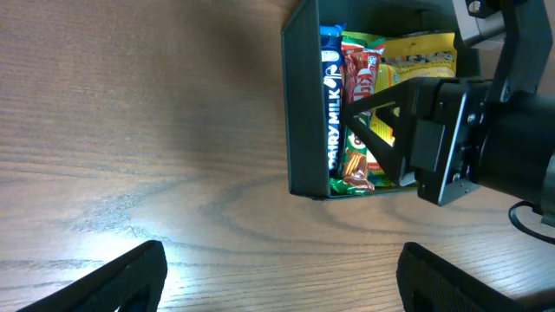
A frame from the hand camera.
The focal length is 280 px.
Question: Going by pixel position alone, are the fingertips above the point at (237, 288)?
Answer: Yes

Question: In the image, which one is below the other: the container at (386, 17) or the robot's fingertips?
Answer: The robot's fingertips

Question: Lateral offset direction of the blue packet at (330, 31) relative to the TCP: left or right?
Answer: Right

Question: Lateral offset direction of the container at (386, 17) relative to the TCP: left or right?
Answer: Right

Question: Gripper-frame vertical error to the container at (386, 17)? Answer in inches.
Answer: 2.9 in up

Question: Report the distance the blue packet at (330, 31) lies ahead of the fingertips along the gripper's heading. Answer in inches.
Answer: 9.0 in

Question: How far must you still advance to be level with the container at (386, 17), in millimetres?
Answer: 252 mm

